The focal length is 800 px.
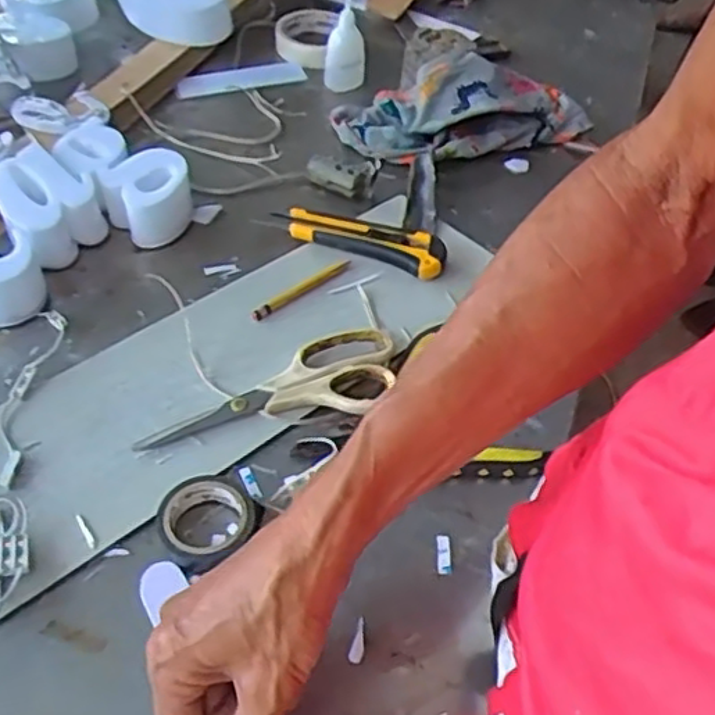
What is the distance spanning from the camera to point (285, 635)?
0.349 m

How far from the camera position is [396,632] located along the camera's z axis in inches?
17.86

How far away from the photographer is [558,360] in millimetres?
373

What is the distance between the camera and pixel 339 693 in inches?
16.96

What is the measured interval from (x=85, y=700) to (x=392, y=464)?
0.210 meters

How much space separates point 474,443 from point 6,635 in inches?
10.86

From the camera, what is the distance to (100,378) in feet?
1.826

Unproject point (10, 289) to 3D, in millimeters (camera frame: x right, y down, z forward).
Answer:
(-243, -48, 564)

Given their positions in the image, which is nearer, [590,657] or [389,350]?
[590,657]

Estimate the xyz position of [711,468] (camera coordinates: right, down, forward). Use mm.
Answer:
(109, 34, 243)

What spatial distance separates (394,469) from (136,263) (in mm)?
371

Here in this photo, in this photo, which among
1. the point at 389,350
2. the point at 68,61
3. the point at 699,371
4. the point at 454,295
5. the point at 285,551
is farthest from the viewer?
the point at 68,61

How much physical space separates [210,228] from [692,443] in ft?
1.627

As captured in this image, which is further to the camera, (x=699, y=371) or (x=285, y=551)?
(x=285, y=551)

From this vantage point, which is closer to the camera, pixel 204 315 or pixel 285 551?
pixel 285 551

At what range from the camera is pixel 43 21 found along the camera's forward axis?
80.3 cm

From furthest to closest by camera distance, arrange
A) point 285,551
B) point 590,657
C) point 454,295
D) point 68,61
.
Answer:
1. point 68,61
2. point 454,295
3. point 285,551
4. point 590,657

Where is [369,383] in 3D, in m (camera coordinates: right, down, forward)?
(0.009, 0.019, 0.569)

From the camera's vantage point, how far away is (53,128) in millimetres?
729

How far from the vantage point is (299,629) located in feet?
1.154

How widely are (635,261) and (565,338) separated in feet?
0.156

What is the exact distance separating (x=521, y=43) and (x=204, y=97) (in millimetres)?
396

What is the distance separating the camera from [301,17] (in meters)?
0.909
